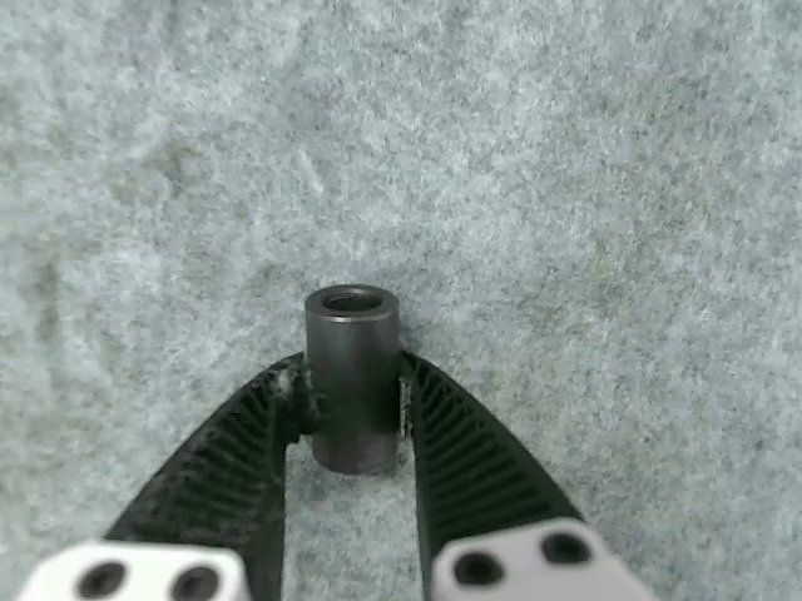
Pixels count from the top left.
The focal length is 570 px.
Operator: In the real world, how wide is the sleeve at pixel <354, 344>, in metres?
Robot: about 0.017 m
Operator: Estimate the distance from the camera to the sleeve at pixel <354, 344>. Answer in metres.
Robot: about 0.106 m
Operator: Quick question, how long is the sleeve at pixel <354, 344>, in metres?
Robot: about 0.039 m
